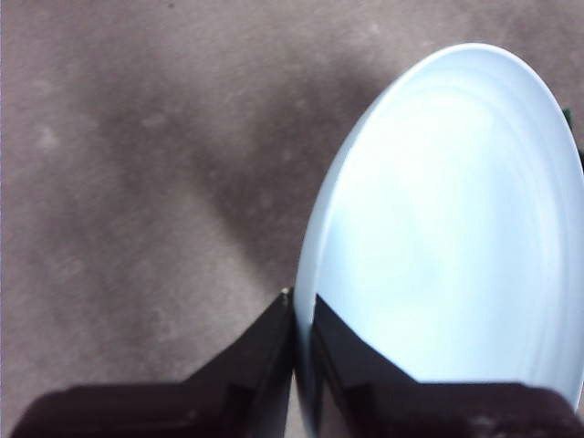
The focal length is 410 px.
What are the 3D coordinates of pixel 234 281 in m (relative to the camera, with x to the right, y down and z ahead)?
(-0.044, 0.043, 0.284)

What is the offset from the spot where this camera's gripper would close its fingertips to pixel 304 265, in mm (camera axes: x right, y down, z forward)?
(2, -14, -16)

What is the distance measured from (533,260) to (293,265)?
0.481ft

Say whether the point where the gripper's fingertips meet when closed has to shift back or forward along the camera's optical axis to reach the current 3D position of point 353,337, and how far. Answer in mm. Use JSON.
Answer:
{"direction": "back", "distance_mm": 36}

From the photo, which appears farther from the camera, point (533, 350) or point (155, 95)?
point (155, 95)

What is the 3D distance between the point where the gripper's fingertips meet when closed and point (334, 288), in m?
0.03

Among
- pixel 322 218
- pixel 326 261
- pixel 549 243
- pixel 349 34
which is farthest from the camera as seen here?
pixel 349 34

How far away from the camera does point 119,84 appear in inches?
11.91

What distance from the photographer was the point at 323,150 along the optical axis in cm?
31.2

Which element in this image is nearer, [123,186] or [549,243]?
[549,243]

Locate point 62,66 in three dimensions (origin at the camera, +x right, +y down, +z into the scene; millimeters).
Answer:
(-170, -111, 299)

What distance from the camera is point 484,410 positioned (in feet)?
0.17

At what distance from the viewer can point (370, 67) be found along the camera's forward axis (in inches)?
13.13

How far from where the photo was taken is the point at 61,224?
27.9cm

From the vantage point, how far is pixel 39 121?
290 millimetres

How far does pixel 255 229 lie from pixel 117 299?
0.333 ft

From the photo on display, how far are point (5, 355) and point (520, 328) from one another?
305mm

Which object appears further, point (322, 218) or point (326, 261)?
point (326, 261)

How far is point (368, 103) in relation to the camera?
32.7 cm

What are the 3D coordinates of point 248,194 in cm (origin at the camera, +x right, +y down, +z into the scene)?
(-3.6, -1.8, 29.7)

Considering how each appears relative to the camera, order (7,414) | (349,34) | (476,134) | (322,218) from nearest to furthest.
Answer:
1. (322,218)
2. (476,134)
3. (7,414)
4. (349,34)

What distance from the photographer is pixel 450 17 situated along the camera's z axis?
353 mm

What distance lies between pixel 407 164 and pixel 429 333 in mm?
79

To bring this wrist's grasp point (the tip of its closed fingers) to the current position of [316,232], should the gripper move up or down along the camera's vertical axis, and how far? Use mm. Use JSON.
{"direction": "up", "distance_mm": 23}

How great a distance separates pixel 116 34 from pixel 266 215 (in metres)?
0.18

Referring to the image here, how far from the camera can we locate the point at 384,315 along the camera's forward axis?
0.18 metres

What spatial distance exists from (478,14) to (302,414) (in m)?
0.37
